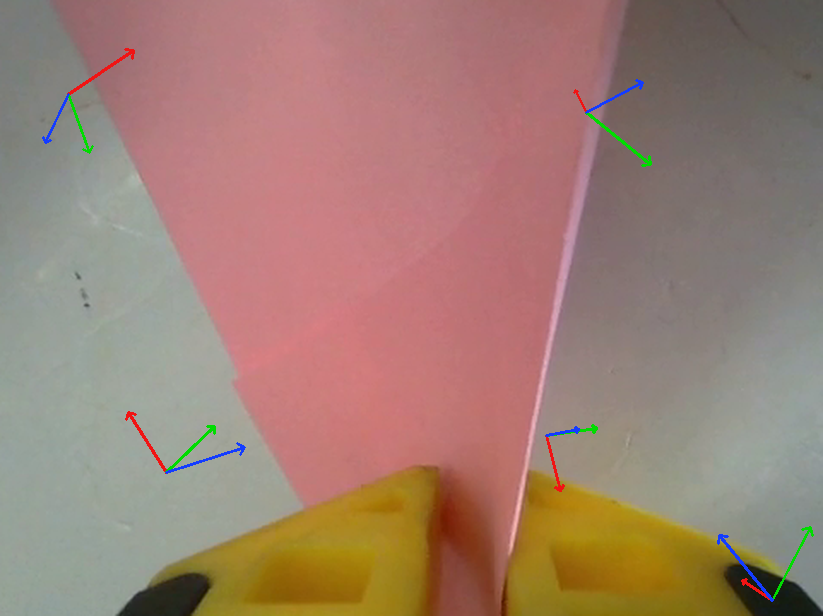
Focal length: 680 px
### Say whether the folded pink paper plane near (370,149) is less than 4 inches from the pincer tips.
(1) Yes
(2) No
1

